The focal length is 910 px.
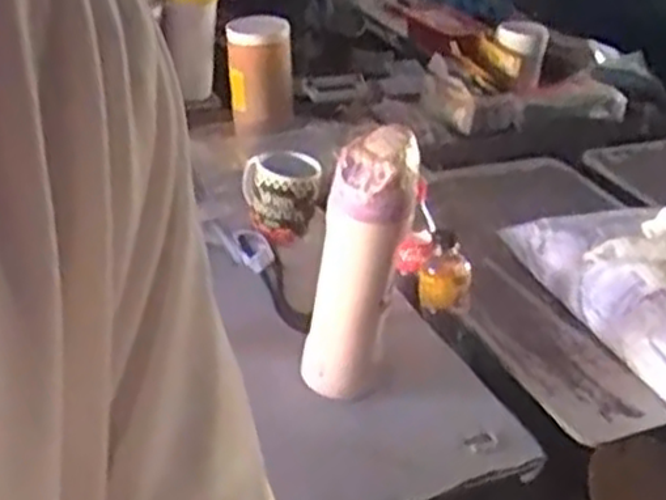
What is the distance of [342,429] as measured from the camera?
89.3cm

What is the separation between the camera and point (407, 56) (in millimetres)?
1790

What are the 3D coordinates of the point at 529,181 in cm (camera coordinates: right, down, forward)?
(29.0, -10.2, 135.3)

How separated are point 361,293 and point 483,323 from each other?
0.30 metres

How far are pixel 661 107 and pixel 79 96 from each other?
1449mm

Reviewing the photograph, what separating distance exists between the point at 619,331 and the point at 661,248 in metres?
0.11

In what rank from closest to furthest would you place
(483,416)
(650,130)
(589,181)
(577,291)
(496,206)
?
(483,416) < (577,291) < (496,206) < (589,181) < (650,130)

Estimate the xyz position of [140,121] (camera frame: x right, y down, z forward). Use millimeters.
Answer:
(-54, -36, 251)

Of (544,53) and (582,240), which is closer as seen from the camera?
(582,240)

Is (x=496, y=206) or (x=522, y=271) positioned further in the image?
(x=496, y=206)

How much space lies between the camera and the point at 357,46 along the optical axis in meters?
1.61

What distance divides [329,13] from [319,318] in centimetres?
86.3

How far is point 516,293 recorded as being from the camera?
44.44 inches

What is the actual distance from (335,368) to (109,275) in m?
0.62

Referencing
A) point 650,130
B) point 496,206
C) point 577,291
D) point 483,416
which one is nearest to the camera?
point 483,416

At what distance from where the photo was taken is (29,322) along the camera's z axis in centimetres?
22.7

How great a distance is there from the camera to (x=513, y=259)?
1152 mm

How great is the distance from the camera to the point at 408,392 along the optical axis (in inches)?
36.79

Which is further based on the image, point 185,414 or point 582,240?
point 582,240

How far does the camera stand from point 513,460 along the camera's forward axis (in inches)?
34.11

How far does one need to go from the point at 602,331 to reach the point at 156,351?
0.84 m

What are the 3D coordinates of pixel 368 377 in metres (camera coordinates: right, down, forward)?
(0.036, 0.130, 0.924)

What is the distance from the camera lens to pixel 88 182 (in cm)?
23.4
